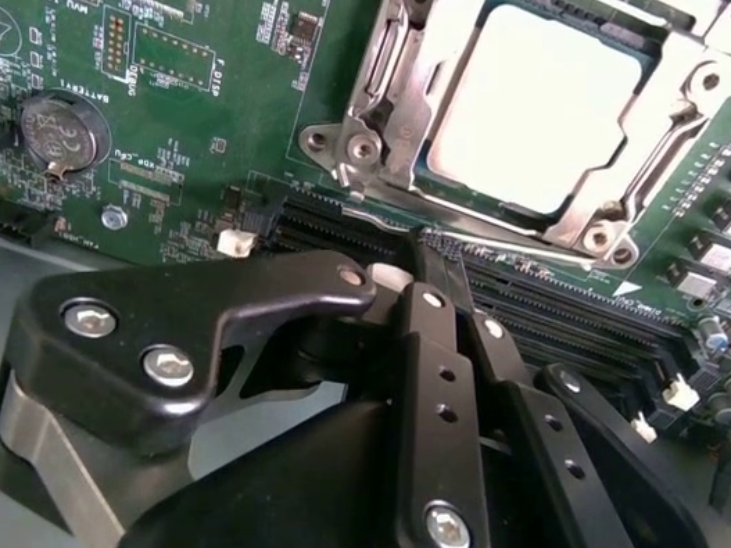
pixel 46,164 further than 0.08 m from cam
yes
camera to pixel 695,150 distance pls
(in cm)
14.0 cm.
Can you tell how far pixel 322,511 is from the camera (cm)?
Roughly 6.8 cm from the viewpoint.
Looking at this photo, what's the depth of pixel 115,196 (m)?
Approximately 0.168 m.
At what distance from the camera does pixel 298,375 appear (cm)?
About 11.6 cm from the camera.
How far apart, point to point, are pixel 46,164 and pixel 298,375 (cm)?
I get 10.1 cm.
